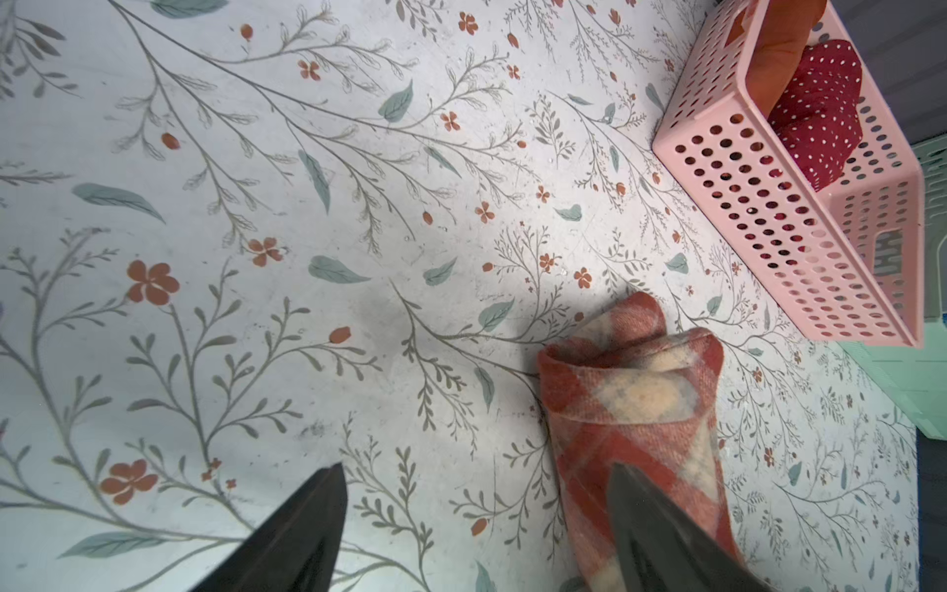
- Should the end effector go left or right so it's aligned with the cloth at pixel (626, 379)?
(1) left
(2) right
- (2) right
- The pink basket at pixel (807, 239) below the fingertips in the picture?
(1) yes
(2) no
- (2) no
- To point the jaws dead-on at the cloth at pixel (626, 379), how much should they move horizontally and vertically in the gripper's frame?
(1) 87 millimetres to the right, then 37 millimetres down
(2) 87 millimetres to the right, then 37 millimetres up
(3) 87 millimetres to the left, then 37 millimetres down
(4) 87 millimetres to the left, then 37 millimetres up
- (1) 87 millimetres to the right, then 37 millimetres down
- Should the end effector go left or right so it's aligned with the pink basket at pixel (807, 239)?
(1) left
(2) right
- (2) right
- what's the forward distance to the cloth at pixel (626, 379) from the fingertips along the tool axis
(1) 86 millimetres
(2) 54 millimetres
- (1) 86 millimetres
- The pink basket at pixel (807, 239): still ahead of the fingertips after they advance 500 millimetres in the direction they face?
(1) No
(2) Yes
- (1) No
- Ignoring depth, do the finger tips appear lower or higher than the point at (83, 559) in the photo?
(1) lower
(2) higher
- (2) higher
